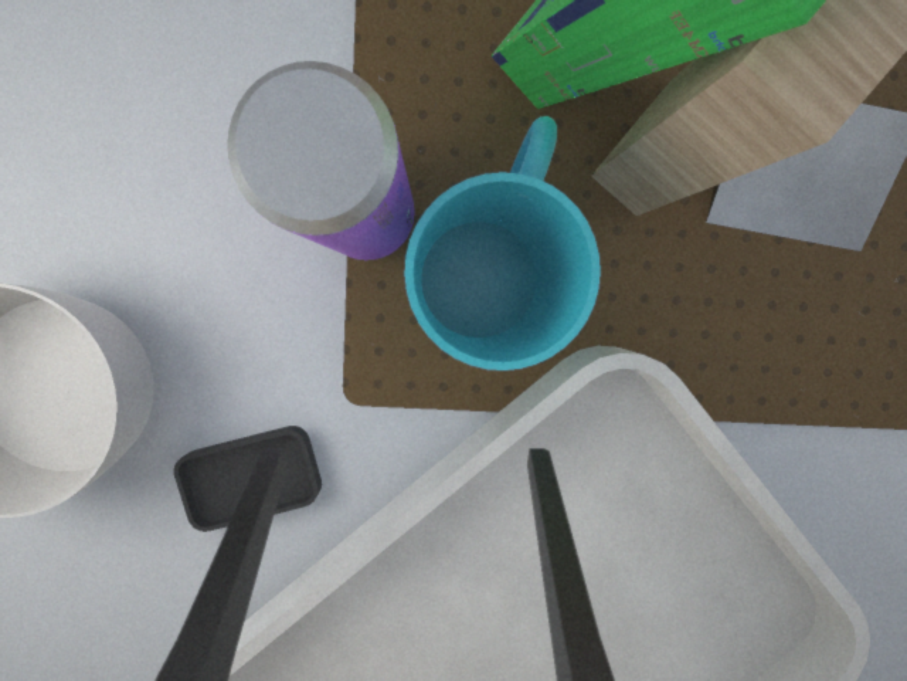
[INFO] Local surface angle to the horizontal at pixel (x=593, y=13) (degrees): 90 deg
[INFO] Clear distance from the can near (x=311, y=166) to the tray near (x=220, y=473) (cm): 10.2 centimeters
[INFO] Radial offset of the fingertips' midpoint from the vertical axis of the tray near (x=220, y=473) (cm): 11.9 centimeters
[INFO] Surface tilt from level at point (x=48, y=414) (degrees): 0 deg
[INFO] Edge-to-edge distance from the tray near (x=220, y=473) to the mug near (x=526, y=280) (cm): 9.8 centimeters
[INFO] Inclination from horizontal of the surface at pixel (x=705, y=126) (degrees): 90 deg
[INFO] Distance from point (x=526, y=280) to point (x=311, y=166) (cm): 16.1 centimeters
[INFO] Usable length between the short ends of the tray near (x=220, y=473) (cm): 7.1 centimeters
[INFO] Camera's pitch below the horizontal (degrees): 85 deg
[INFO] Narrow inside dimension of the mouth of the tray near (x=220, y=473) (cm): 4.1 centimeters
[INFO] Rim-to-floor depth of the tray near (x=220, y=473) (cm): 0.8 centimeters
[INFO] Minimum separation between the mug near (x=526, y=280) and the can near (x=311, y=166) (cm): 1.1 centimeters
